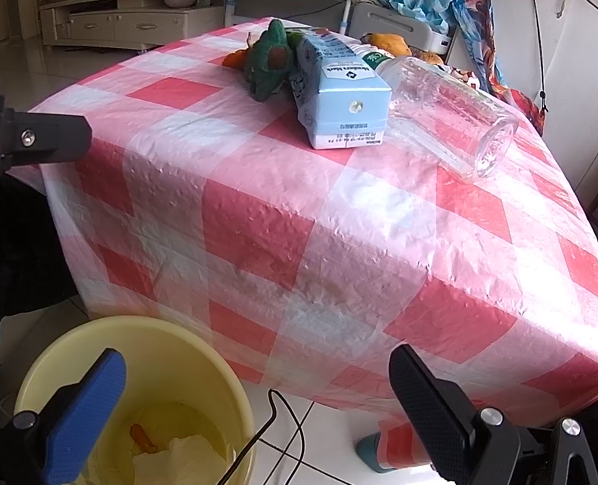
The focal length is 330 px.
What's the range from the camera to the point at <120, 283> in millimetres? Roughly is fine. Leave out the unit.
270
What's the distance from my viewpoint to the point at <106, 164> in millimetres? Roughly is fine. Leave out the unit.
167
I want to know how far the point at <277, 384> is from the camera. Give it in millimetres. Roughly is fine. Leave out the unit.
305
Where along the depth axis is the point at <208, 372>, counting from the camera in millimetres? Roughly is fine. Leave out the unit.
269
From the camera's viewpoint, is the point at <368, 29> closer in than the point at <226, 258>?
no
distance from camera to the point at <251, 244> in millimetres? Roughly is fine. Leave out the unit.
164
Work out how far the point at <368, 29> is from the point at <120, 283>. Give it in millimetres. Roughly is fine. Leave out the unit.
1302
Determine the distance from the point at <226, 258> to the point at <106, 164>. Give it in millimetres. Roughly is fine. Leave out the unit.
94
